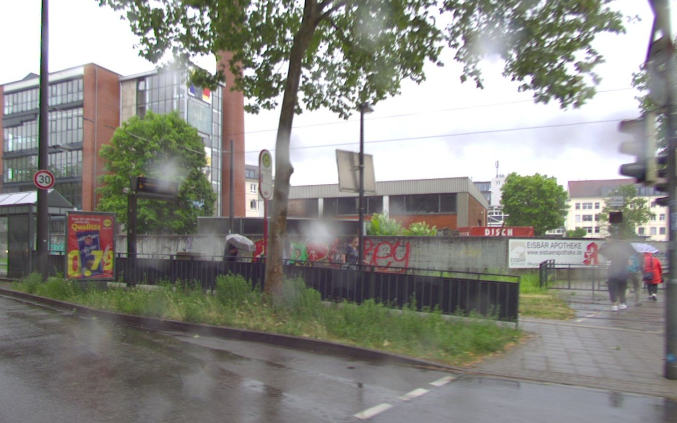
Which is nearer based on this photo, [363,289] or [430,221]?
[363,289]

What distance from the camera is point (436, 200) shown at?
30.2m

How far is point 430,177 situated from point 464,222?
2963 mm

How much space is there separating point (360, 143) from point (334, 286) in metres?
3.06

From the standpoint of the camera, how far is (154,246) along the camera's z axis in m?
24.9

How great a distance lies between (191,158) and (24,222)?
76.2 feet

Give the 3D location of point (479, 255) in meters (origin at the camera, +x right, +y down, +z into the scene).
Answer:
(6.06, 1.87, 20.77)

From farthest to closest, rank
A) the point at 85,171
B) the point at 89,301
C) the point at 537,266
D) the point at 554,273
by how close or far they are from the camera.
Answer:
the point at 85,171 > the point at 537,266 > the point at 554,273 > the point at 89,301

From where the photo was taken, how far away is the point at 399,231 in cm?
2193

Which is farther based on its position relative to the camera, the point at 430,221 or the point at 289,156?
the point at 430,221

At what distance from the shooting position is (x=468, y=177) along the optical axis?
25483 millimetres

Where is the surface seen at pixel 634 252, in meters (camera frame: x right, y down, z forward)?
(7.38, 1.02, 12.43)

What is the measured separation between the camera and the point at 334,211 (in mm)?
32540

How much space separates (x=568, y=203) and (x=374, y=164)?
45368 mm

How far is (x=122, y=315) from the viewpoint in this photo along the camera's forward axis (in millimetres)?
9084

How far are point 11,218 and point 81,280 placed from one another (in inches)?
239

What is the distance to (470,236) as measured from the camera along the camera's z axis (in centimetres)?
2080

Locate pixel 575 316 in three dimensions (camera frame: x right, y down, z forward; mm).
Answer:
(5349, 2341, 11058)

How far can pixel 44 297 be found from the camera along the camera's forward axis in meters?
11.6

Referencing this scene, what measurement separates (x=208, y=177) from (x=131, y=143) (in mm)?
9280

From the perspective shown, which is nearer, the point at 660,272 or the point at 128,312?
the point at 128,312

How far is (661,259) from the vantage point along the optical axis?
15525mm

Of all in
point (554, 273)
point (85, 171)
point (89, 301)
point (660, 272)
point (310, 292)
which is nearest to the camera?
point (310, 292)
